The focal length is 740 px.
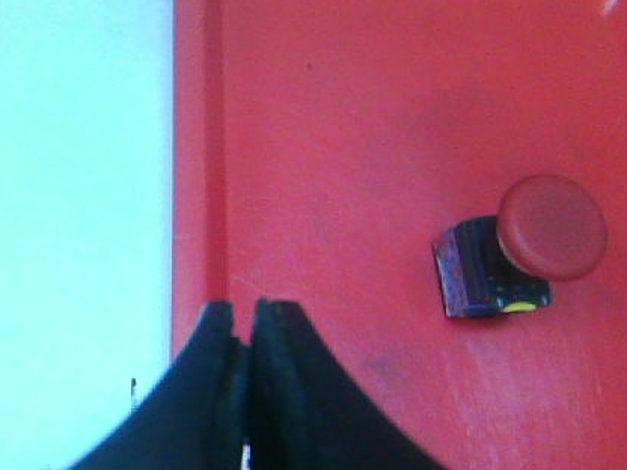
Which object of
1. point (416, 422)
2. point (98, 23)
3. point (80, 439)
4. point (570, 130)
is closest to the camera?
point (80, 439)

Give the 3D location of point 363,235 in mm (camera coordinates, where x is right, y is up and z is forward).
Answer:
(22, 0, 328)

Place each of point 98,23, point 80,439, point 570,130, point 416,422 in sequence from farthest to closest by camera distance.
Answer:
point 570,130
point 98,23
point 416,422
point 80,439

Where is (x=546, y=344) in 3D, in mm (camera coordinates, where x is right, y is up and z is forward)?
(98, -46, 328)

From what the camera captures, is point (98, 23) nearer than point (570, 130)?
Yes

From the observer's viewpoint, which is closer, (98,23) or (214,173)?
(214,173)

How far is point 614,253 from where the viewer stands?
1.144ft

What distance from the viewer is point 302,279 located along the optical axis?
1.037 feet

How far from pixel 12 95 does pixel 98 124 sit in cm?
4.1

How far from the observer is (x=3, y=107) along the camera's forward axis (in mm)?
319

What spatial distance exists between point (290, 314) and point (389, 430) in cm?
3.6

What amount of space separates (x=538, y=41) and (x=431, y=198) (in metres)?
0.109

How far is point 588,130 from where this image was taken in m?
0.368

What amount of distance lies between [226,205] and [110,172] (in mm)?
53

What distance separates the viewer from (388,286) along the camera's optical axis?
1.058 ft

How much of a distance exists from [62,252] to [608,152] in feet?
0.844

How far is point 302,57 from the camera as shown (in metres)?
0.353

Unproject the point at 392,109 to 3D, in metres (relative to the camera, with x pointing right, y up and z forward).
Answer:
(0.038, 0.060, 0.352)

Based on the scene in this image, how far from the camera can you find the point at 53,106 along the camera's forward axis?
1.061 feet

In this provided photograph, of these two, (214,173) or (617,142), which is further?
(617,142)

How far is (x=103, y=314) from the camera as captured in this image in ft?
0.980

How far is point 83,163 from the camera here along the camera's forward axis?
317 millimetres
